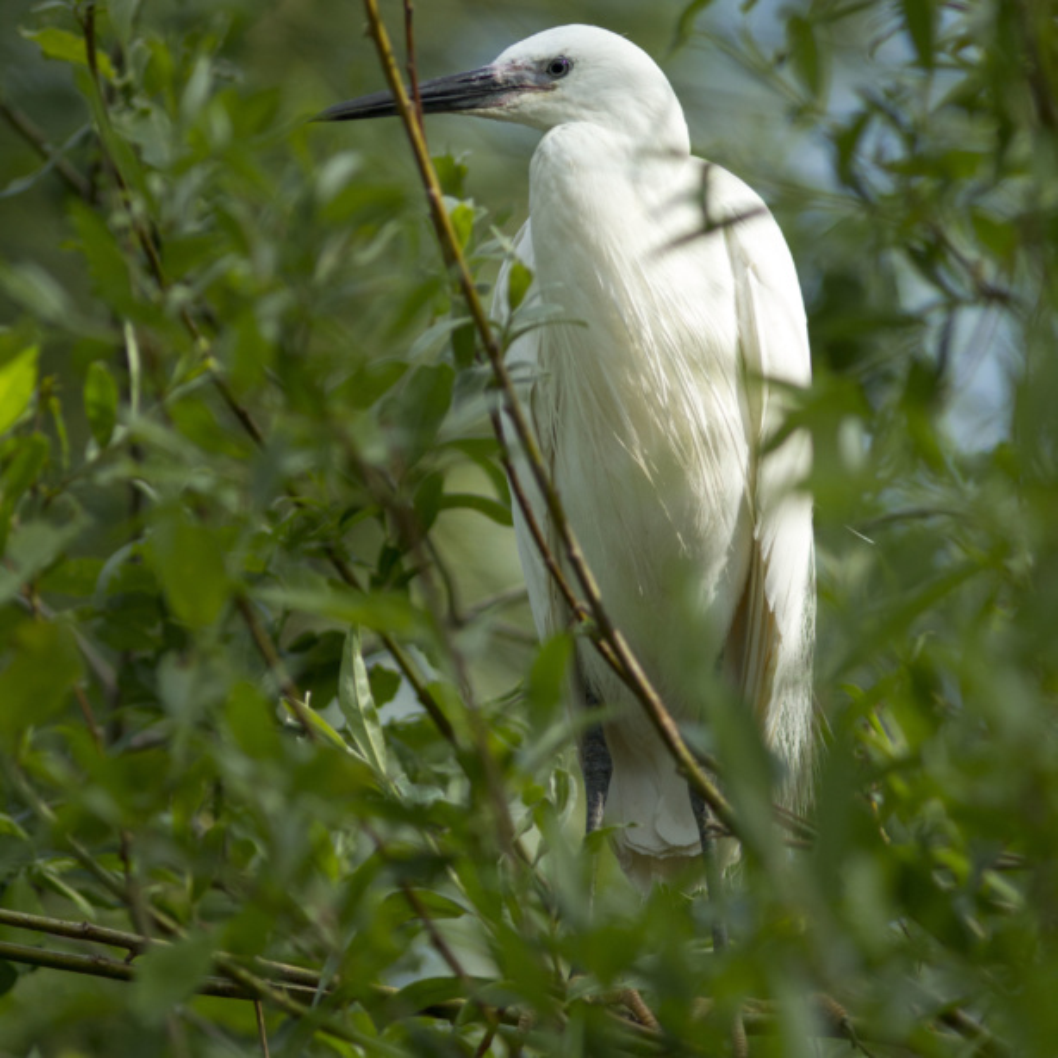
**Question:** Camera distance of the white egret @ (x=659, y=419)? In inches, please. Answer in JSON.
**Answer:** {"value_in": 33.9}

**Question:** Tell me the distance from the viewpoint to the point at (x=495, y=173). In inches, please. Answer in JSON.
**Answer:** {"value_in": 43.4}

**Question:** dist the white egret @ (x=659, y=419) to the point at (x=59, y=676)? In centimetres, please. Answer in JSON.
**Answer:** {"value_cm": 39.9}

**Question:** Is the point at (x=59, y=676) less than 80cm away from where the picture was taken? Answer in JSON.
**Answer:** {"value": true}

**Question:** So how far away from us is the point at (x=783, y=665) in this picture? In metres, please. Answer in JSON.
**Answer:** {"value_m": 0.902}

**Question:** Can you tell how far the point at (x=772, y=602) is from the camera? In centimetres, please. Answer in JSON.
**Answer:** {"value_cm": 89.0}

